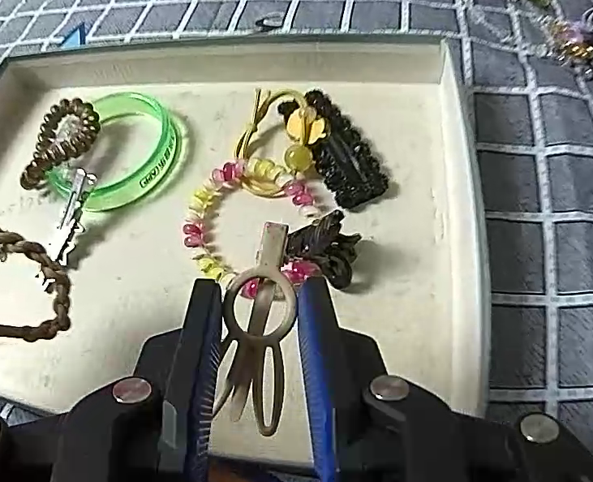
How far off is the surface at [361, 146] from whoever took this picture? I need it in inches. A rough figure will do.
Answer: I'd estimate 9 inches.
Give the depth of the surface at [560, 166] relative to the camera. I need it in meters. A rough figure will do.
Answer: 0.23 meters, roughly.
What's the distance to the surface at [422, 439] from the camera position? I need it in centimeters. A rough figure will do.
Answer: The surface at [422, 439] sits about 7 centimeters away.
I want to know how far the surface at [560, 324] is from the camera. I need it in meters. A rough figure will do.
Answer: 0.20 meters.
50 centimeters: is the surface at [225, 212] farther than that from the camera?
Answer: no
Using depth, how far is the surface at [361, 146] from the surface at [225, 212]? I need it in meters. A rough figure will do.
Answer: Somewhere around 0.07 meters.
